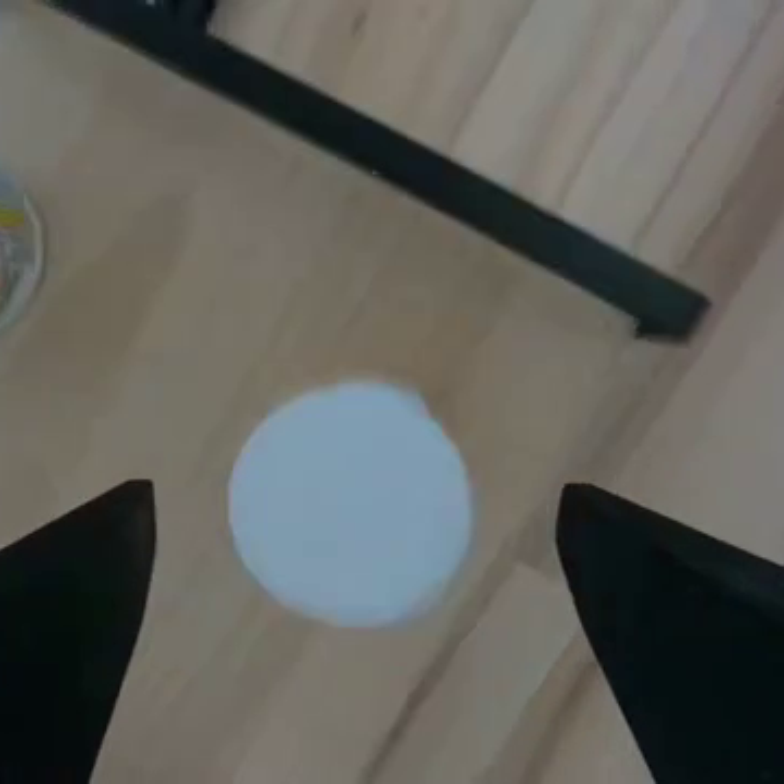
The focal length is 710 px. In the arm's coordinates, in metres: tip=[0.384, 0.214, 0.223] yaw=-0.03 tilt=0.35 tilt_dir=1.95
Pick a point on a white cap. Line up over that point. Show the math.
White cap: pixel (347, 501)
Spot straight below the gripper: (378, 501)
Error right in the picture ≈ -0.005 m
Error up in the picture ≈ 0.000 m
Picture right, in the arm's axes = (cos(yaw), sin(yaw)) = (cos(-0.03), sin(-0.03)) = (1.000, -0.030)
Picture up, in the arm's axes = (-sin(yaw), cos(yaw)) = (0.030, 1.000)
Move = error right × picture right + error up × picture up = -0.005 × (1.000, -0.030) + 0.000 × (0.030, 1.000) = (-0.005, 0.000) m
Target = tip + move = (0.384, 0.214) + (-0.005, 0.000) = (0.379, 0.214) m
Distance to move = √((-0.005)² + 0.000²) = 0.005 m
Already lined up (within 0.02 m)? 0.005 < 0.02, so yes
